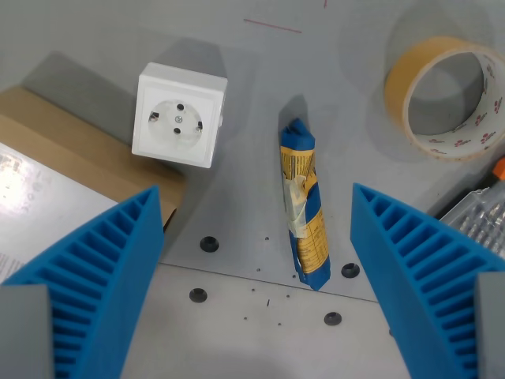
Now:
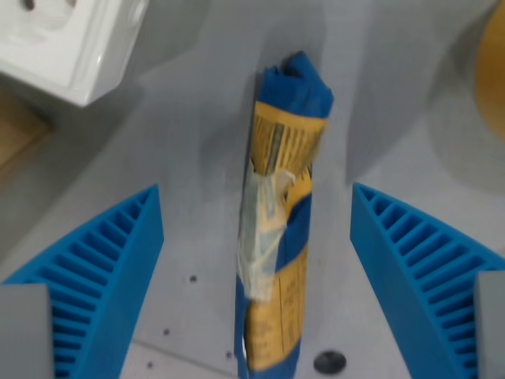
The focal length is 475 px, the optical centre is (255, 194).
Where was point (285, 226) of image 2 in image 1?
[306, 200]
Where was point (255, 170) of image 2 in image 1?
[286, 178]
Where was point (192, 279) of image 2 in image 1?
[266, 239]
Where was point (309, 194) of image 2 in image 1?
[316, 183]
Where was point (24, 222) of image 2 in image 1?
[179, 225]
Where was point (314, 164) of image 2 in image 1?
[316, 167]
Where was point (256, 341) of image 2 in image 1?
[304, 258]
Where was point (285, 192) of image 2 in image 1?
[303, 184]
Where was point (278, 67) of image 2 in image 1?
[288, 127]
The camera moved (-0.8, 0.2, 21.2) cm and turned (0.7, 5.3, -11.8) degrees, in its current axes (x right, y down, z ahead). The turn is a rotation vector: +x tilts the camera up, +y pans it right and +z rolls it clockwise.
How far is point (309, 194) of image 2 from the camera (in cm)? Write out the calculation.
Match in image 1: (316, 183)
Lens distortion: small
Without the rotation = (316, 183) rotated by (-0.7, -5.3, 11.8) degrees = (272, 197)
Shift in x = 272 - 309 = -37 px
Pixels from centre = 272 - 255 = 17 px
Depth = (focal length * move right - pixels from centre * move ahead) / shift = (475 * (-0.8) - 17 * 21.2) / (-37) = (-380 - 360.4) / (-37) = -740.4 / (-37) = 20.0 cm
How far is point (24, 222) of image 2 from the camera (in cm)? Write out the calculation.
Match in image 1: (179, 225)
Lens distortion: small
Without the rotation = (179, 225) rotated by (-0.7, -5.3, 11.8) degrees = (128, 210)
Shift in x = 128 - 24 = 104 px
Pixels from centre = 128 - 255 = -127 px
Depth = (focal length * move right - pixels from centre * move ahead) / shift = (475 * (-0.8) - (-127) * 21.2) / 104 = (-380 - (-2692.4)) / 104 = 2312.4 / 104 = 22.2 cm
